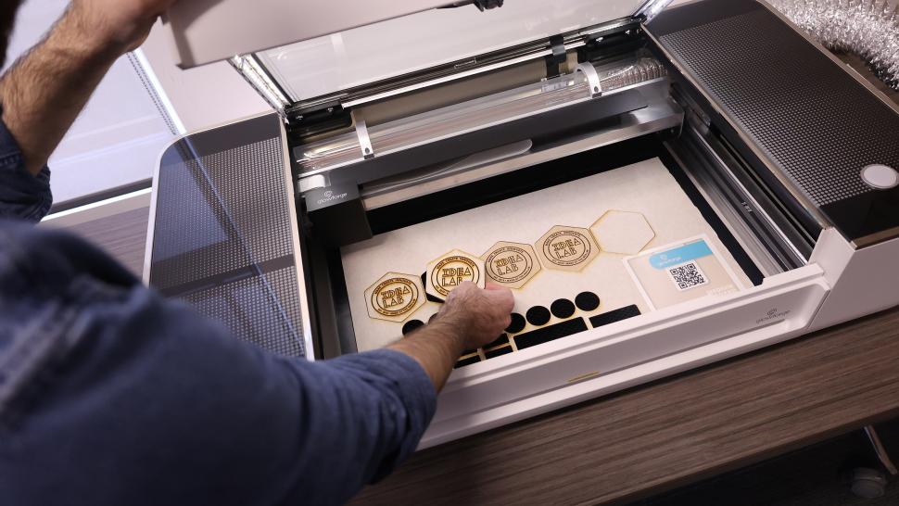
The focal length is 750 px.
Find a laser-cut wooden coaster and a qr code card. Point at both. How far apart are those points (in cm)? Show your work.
Laser-cut wooden coaster: pixel (395, 297), depth ~ 99.7 cm
Qr code card: pixel (681, 272), depth ~ 96.4 cm
Difference across the image ~ 37.4 cm
Depth difference = 99.7 - 96.4 = 3.3 cm
Straight-line distance = sqrt(difference across the image**2 + depth difference**2) = sqrt(37.4**2 + 3.3**2) = 37.5 cm
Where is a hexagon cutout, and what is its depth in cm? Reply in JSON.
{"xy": [623, 232], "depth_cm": 101.6}
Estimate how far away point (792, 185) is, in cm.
83.2
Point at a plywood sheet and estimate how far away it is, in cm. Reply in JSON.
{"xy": [530, 231], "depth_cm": 104.3}
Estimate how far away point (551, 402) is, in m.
0.861
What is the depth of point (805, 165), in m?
0.847
